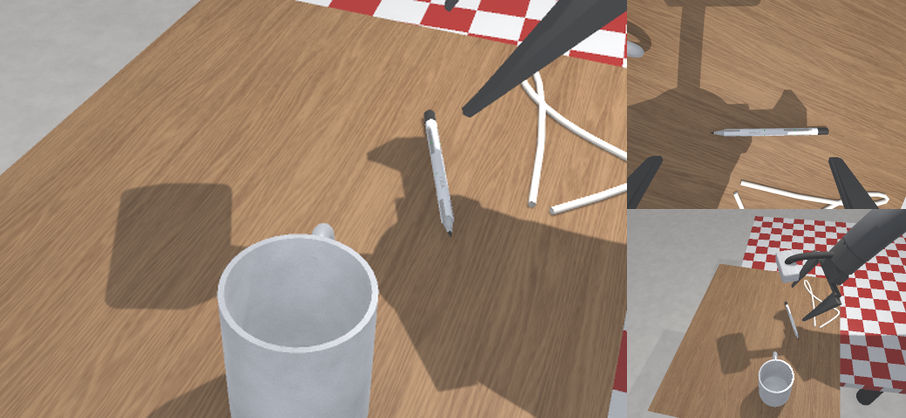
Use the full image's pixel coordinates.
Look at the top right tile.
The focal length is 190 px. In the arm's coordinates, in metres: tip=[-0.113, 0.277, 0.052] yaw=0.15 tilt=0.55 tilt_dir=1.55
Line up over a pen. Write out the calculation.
Pen: at (772, 132)
Where the gripper would land: (744, 127)
Offset right in the picture ~ 0.032 m
Offset up in the picture ~ -0.004 m
Picture right, in the arm's axes = (cos(yaw), sin(yaw)) = (cos(0.15), sin(0.15)) = (0.989, 0.149)
Picture up, in the arm's axes = (-sin(yaw), cos(yaw)) = (-0.149, 0.989)
Move = offset right * picture right + offset up * picture up = 0.032 * (0.989, 0.149) + (-0.004) * (-0.149, 0.989) = (0.032, 0.001) m
New position = tip + move = (-0.113, 0.277) + (0.032, 0.001) = (-0.081, 0.278) m
Distance to move = sqrt(0.032**2 + 0.001**2) = 0.032 m
Lined up before the move (within 0.02 m)? 0.032 >= 0.02, so no
